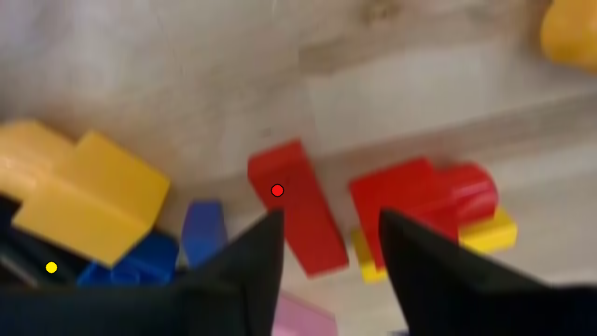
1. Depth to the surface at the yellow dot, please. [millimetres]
around 140 mm
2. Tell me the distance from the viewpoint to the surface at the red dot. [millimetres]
around 126 mm
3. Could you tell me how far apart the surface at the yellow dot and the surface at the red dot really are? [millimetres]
around 114 mm
